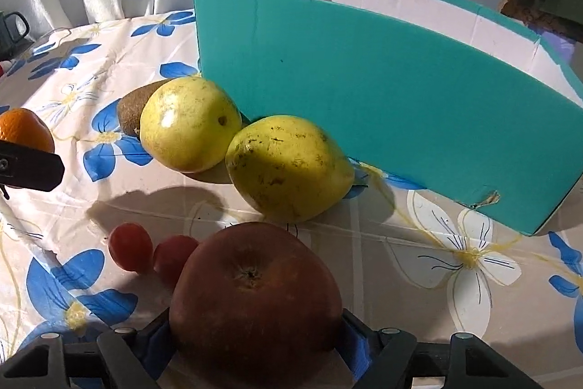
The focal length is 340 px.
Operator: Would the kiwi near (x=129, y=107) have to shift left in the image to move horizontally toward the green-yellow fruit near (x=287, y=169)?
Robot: no
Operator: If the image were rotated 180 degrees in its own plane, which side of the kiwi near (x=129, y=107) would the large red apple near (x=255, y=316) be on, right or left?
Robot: left
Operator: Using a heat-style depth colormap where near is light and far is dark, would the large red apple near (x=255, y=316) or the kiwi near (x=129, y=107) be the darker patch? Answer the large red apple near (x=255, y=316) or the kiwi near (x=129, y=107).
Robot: the kiwi
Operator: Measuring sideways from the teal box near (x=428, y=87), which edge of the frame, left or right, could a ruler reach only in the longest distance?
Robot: left
